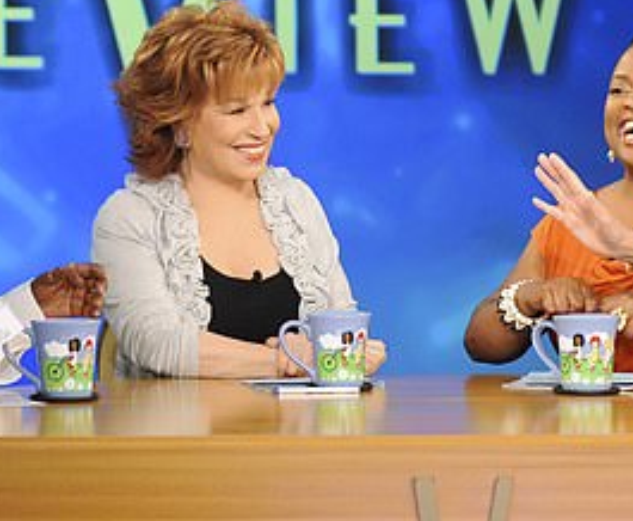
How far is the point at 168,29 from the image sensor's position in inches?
148

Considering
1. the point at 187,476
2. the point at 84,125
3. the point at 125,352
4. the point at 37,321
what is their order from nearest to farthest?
the point at 187,476 → the point at 37,321 → the point at 125,352 → the point at 84,125

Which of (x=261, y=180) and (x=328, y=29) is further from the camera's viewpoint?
(x=328, y=29)

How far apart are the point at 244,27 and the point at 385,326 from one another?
2.14 m

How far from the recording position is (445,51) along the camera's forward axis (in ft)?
18.9

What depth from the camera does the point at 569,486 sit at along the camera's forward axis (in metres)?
2.51

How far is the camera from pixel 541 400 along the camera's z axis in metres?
2.98

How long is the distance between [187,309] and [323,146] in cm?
218

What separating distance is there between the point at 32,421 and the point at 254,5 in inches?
124

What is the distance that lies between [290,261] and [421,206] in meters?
2.06

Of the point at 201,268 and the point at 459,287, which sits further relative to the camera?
the point at 459,287

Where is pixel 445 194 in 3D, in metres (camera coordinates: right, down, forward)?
(0.36, -0.18, 5.77)

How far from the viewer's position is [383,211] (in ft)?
18.9

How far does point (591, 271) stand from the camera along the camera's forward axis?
391 cm

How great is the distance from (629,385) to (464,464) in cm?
73

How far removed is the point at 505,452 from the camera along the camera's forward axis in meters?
2.50

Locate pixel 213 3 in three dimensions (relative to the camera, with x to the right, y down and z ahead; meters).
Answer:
(-0.19, -0.47, 3.82)

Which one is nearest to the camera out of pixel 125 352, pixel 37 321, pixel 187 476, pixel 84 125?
pixel 187 476

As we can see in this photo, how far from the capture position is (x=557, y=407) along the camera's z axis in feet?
9.40

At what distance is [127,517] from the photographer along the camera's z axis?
2504 millimetres

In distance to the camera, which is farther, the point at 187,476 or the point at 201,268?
the point at 201,268

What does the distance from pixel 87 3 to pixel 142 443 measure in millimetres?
3347

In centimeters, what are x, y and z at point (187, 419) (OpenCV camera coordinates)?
(-17, 21, 270)
